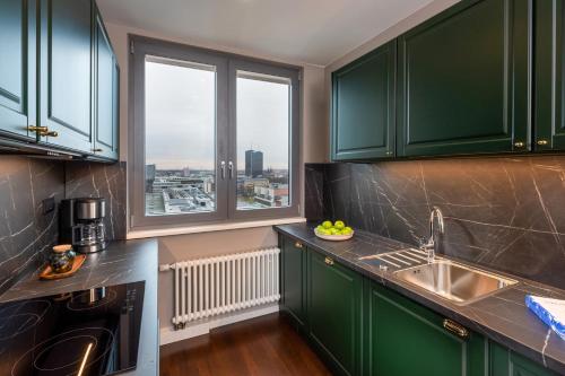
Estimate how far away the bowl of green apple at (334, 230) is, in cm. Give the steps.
Edges: (313, 231), (354, 231)
Real size ≈ 30.7 cm
Size in the image = 354 − 313 = 41 px
Focal length ≈ 280 px
Distance = focal length × real size ÷ size in the image = 280 × 30.7 ÷ 41 = 209.7 cm
